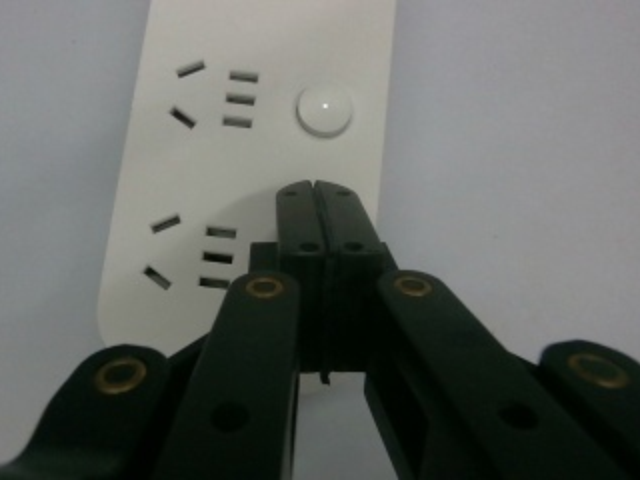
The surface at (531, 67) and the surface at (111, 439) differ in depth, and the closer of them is the surface at (111, 439).
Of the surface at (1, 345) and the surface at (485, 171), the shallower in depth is the surface at (1, 345).
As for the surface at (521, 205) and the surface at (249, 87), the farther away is the surface at (521, 205).
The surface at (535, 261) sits 15.0 cm from the camera.
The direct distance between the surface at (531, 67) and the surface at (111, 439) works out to 17.2 cm.
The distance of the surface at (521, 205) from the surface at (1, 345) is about 17.5 cm.
